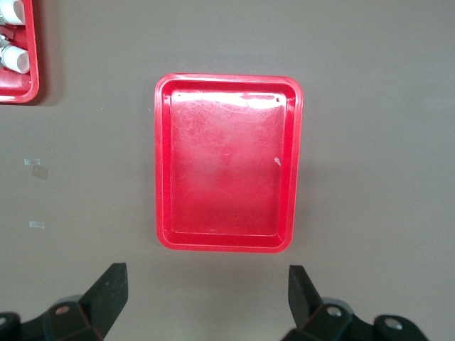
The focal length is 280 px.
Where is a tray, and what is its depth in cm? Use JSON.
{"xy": [228, 128], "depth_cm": 52.4}
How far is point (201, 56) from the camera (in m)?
0.50
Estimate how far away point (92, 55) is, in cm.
50.8
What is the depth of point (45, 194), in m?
0.56
